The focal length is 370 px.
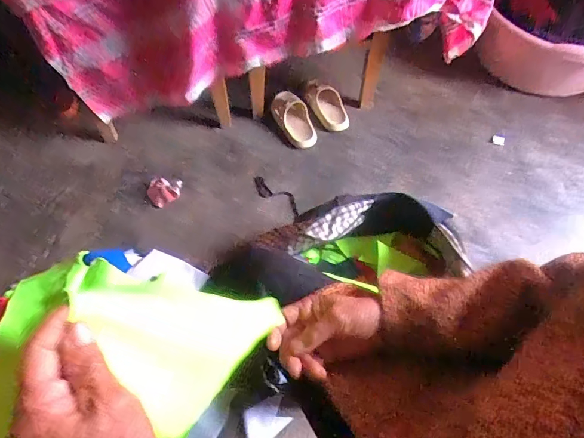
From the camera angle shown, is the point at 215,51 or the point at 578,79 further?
the point at 578,79

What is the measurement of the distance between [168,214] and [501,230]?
874 millimetres

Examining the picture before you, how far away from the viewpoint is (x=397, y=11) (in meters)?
0.795

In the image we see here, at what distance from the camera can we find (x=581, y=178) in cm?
104.8

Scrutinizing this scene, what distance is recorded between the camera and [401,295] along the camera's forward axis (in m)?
0.392

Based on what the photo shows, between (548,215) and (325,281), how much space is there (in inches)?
26.32

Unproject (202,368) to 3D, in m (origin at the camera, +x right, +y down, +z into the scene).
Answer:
(-0.069, 0.114, 0.282)

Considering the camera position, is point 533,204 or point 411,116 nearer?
point 533,204

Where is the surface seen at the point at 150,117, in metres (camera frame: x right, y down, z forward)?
(-0.385, -0.276, 1.008)

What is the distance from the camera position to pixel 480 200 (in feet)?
3.279

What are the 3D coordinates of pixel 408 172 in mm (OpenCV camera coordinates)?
(328, -130, 1054)

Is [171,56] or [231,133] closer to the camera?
[171,56]

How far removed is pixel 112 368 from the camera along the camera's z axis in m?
0.229

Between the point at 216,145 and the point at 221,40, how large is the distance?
0.321 meters

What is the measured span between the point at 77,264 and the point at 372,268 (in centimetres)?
55.1

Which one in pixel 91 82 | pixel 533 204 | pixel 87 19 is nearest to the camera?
pixel 87 19

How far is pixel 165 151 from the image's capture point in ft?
3.400

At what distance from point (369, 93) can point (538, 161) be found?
1.708 feet

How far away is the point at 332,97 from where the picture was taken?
1.133m

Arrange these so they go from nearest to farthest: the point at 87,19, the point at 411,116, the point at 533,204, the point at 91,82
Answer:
the point at 87,19 → the point at 91,82 → the point at 533,204 → the point at 411,116

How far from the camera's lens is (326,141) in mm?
1109

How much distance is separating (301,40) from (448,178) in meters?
0.543

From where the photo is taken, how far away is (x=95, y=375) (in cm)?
21.3
